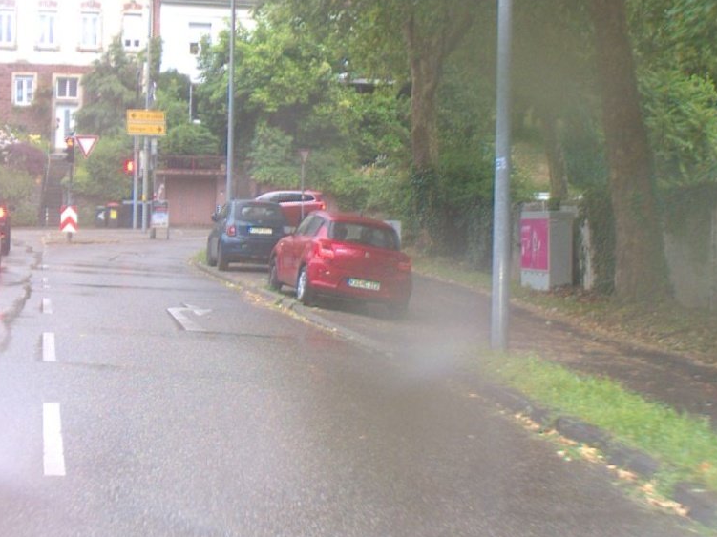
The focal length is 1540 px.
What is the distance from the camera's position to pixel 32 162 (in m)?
69.9

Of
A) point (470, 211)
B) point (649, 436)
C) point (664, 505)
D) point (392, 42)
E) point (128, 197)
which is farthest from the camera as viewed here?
point (128, 197)

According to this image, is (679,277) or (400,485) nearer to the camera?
(400,485)

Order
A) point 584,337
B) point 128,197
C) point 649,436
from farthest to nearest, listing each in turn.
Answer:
point 128,197 > point 584,337 > point 649,436

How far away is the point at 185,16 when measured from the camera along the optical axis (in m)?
77.6

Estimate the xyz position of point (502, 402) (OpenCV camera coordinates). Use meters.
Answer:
(1.19, 1.05, 12.88)

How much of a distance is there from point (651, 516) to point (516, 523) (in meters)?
0.94

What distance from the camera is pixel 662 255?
25.2m

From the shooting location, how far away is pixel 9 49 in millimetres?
76083

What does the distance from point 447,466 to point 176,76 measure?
68985 mm

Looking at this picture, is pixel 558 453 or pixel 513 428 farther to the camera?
pixel 513 428

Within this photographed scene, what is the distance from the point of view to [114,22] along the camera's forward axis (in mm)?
76975

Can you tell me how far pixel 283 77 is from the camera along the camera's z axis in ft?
234

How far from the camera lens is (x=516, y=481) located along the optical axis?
9092mm

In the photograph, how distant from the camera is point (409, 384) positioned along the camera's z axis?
46.4 ft

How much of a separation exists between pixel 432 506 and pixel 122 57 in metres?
67.7

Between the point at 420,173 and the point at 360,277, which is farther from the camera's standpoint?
the point at 420,173

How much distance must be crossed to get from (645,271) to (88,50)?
55905 mm

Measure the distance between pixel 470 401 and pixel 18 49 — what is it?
2624 inches

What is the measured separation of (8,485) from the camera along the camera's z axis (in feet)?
26.6

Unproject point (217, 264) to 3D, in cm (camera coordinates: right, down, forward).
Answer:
(-329, -9, 3566)

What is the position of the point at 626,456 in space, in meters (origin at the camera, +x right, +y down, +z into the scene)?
(1.68, 1.12, 9.79)

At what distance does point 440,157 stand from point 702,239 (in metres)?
15.1
